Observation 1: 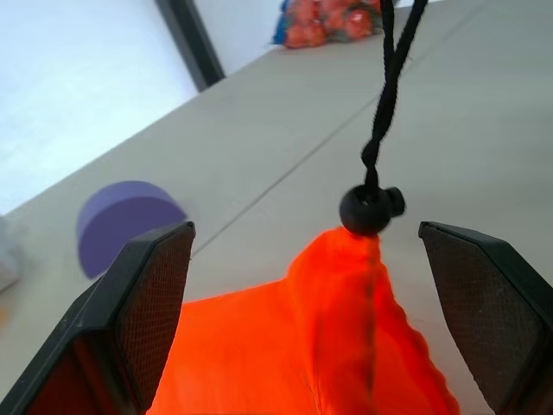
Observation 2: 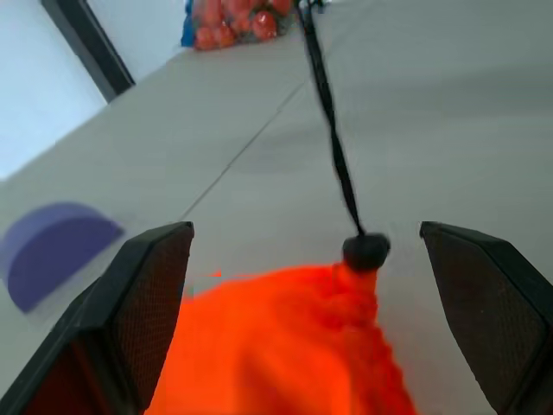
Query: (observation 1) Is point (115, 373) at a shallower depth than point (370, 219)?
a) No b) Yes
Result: b)
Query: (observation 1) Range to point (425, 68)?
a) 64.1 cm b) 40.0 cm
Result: b)
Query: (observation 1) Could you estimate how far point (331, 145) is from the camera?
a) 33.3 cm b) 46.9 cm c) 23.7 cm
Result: a)
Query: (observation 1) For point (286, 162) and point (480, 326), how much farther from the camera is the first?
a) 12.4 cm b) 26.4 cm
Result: b)
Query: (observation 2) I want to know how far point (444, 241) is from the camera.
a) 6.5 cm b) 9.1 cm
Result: b)
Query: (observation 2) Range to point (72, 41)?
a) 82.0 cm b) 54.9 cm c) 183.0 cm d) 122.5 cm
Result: a)
